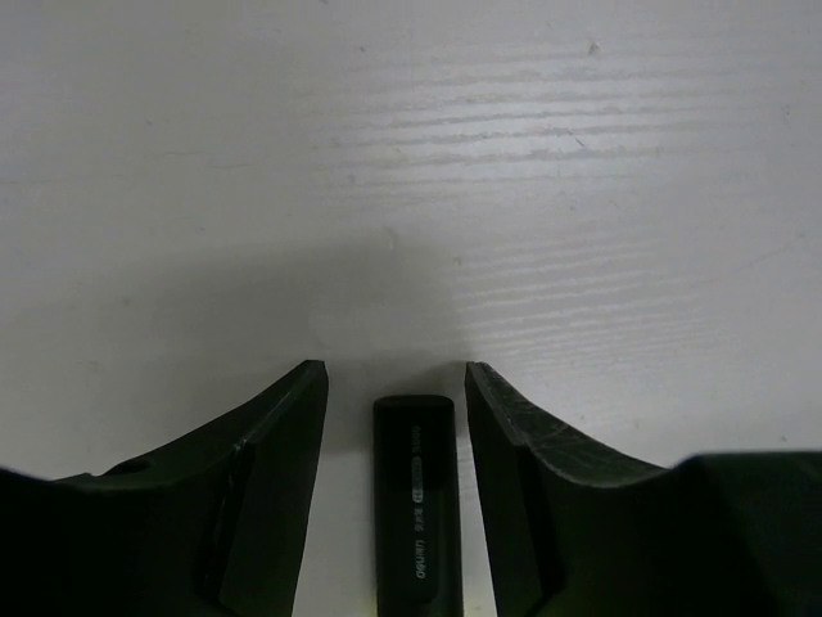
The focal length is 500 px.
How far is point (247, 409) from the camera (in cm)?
10.3
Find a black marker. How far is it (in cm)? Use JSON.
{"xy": [415, 440], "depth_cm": 14.7}
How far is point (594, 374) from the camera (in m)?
0.157
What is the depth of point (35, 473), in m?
0.154
